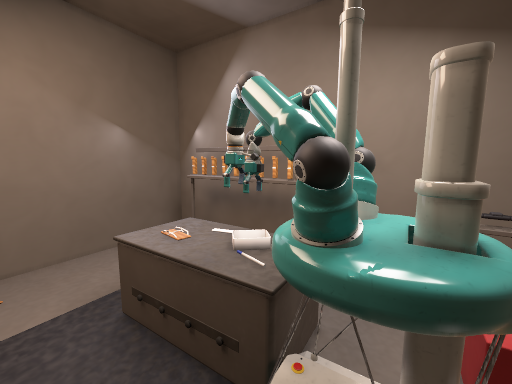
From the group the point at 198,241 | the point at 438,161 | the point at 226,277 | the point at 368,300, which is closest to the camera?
the point at 368,300

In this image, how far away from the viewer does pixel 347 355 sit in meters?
1.213

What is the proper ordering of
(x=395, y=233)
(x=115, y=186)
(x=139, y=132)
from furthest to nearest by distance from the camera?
1. (x=139, y=132)
2. (x=115, y=186)
3. (x=395, y=233)

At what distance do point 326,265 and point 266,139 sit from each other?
2260mm

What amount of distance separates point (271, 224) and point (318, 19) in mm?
2027

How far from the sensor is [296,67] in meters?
2.315

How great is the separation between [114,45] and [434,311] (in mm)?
3299

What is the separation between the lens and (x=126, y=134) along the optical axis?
106.66 inches

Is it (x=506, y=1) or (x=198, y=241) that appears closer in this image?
(x=198, y=241)

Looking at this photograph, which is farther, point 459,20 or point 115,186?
point 115,186

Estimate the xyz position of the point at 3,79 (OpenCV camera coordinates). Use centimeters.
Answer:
(-198.5, -88.4, 187.3)

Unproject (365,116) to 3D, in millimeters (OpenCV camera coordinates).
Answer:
(935, -645, 2035)

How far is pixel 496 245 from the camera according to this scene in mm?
502

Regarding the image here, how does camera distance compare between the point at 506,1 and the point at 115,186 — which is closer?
the point at 506,1

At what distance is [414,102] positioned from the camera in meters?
1.841

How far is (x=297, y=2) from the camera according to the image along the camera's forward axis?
2151 millimetres

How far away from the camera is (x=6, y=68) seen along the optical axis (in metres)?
1.882

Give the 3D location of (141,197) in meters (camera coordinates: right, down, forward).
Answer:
(-1.403, 0.067, 2.920)

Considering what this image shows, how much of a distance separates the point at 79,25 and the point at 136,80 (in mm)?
645

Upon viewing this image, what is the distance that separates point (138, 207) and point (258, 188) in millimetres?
2307

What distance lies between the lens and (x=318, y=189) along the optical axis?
1.475 ft

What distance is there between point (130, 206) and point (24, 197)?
3.059 feet

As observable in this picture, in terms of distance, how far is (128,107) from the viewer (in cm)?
270.5
